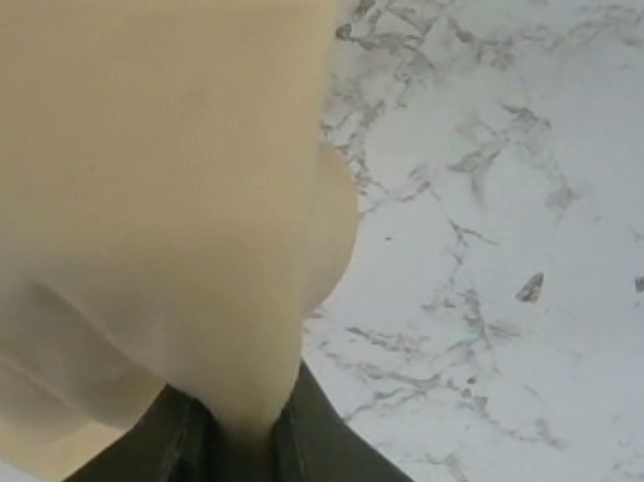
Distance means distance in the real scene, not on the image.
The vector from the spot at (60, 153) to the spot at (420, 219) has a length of 0.136 meters.
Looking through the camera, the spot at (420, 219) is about 0.255 meters away.
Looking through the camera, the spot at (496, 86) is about 0.236 meters away.
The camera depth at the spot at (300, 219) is 0.138 meters.
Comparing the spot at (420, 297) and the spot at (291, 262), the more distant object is the spot at (420, 297).
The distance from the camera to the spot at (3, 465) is 0.294 meters.
